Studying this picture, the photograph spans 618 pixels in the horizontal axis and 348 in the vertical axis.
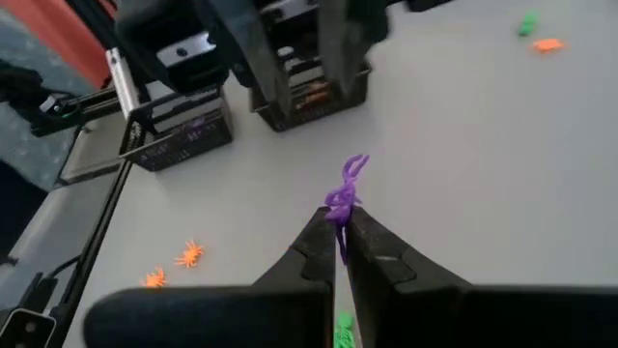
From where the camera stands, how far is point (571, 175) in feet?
0.881

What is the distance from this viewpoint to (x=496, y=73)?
371 mm

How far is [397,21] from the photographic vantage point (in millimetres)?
506

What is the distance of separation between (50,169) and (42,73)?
0.621m

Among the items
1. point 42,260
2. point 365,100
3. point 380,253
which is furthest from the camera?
point 42,260

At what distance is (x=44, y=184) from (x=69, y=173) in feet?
0.623

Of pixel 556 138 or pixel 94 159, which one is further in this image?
pixel 94 159

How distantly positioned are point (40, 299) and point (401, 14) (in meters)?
0.613

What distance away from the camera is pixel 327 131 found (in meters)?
0.391

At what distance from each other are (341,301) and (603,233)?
0.674ft

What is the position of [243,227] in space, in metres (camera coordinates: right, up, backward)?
(-0.068, -0.058, -0.335)

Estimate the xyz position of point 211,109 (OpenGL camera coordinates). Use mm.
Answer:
(-147, 97, -482)

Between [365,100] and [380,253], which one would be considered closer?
[380,253]

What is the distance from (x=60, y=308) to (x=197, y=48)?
328 mm

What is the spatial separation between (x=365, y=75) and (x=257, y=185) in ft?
0.590

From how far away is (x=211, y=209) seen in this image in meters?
0.365

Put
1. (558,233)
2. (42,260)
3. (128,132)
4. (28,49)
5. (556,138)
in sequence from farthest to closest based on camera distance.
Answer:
(28,49), (42,260), (128,132), (556,138), (558,233)

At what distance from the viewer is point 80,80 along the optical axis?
216.9 centimetres

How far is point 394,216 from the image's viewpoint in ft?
0.964

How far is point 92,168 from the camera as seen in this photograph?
1968 millimetres

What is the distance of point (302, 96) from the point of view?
0.375 metres

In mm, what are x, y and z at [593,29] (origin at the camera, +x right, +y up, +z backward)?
(340, 170, -370)

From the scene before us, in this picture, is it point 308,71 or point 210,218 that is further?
point 308,71
